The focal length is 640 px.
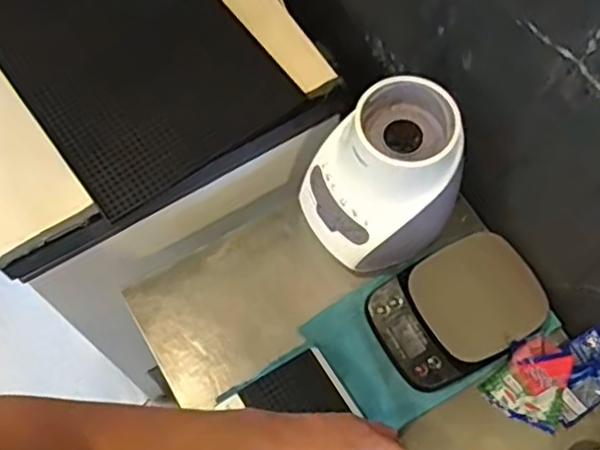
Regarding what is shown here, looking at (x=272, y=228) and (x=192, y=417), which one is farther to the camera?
(x=272, y=228)

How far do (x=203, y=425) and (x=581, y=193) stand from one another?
17.15 inches

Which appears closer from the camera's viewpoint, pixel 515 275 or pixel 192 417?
pixel 192 417

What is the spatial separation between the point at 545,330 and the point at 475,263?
0.380 feet

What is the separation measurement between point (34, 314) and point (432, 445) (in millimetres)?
1213

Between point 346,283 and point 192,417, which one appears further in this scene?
point 346,283

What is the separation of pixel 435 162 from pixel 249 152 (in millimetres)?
266

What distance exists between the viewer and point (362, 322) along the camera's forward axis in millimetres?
785

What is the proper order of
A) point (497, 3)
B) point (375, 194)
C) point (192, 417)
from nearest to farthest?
point (192, 417), point (497, 3), point (375, 194)

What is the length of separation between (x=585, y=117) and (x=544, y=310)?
25.1cm

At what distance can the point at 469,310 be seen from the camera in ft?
2.554

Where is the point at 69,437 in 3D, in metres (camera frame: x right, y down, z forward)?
(-0.164, 0.151, 0.432)

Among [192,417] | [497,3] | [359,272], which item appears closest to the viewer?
[192,417]

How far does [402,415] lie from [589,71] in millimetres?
407

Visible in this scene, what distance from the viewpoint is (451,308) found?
2.571ft

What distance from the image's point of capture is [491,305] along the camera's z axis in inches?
30.51

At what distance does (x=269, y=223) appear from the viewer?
0.836 meters

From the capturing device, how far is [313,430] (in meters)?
0.542

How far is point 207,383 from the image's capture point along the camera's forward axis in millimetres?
782

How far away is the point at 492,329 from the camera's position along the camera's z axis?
766 millimetres

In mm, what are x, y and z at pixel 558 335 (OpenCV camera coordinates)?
(320, 139, 789)

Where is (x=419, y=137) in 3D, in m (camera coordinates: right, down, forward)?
(0.131, -0.092, 0.731)

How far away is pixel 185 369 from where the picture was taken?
2.549 ft
